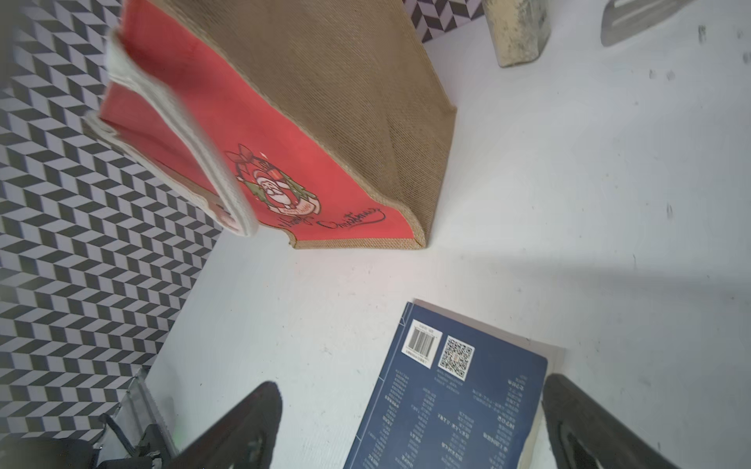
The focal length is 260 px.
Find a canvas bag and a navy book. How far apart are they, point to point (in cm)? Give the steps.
Canvas bag: at (282, 108), depth ≈ 15.1 cm
Navy book: at (452, 412), depth ≈ 19.5 cm
Difference in the image plane ≈ 21.9 cm
Depth difference = 19.5 - 15.1 = 4.4 cm
Distance = √(difference in the image plane² + depth difference²) = √(21.9² + 4.4²) = 22.3 cm
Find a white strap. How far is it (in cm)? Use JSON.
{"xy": [126, 74], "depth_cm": 13.5}
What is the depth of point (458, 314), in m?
0.227
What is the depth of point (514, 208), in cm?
23.9
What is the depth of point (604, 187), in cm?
20.5
